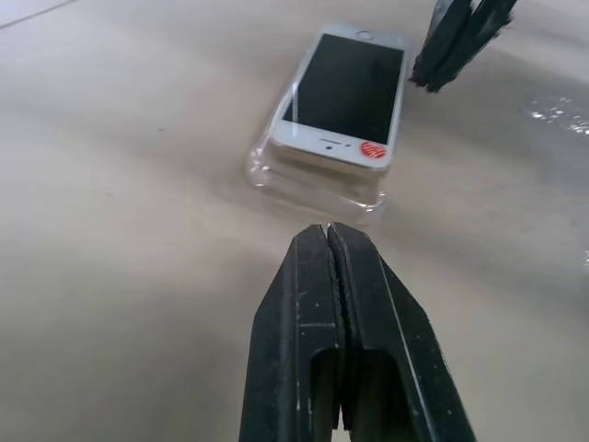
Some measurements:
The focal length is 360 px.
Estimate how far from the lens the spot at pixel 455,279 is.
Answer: I'd say 12.9cm.
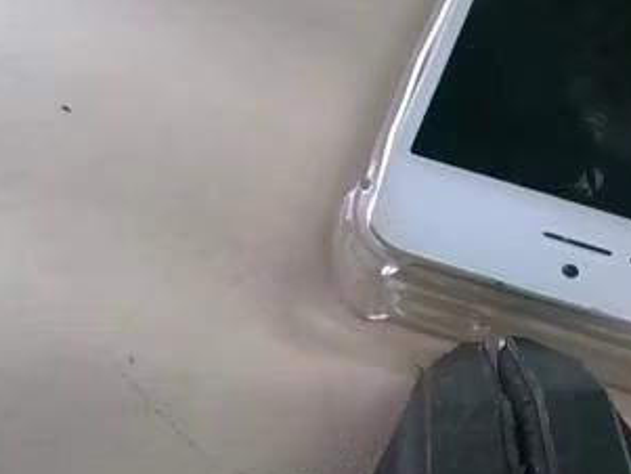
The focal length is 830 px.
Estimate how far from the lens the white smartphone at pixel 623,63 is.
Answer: I'd say 11.9cm.
